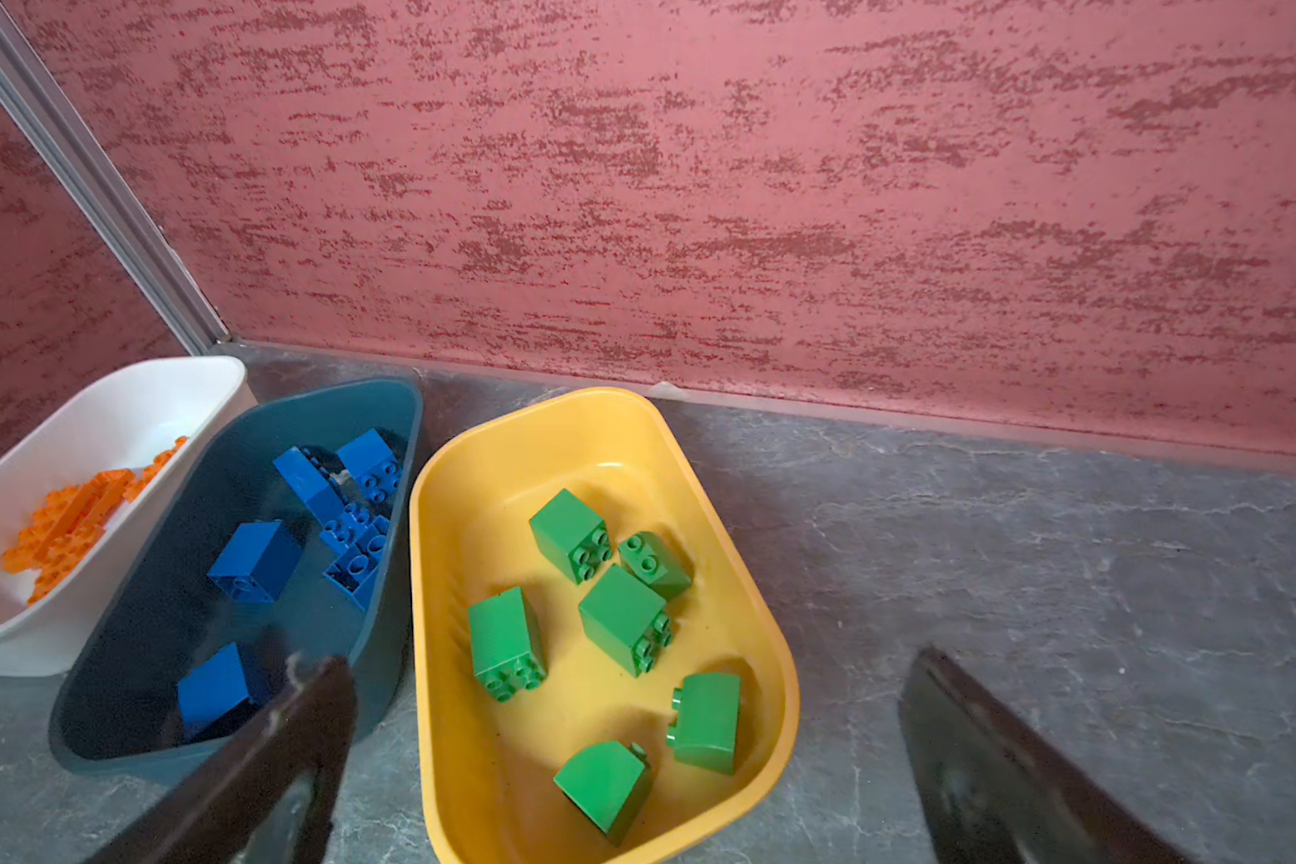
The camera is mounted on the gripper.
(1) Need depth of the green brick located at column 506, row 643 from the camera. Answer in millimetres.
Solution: Depth: 301 mm.
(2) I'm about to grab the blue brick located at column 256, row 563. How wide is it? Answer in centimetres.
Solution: 4.6 cm
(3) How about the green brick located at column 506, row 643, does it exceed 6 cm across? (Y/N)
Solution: N.
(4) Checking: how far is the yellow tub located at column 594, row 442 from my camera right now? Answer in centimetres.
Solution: The yellow tub located at column 594, row 442 sits about 40.8 cm away.
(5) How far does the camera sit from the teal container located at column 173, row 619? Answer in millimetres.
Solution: Roughly 348 mm.
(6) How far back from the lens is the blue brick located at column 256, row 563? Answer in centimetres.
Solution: Somewhere near 36.6 cm.
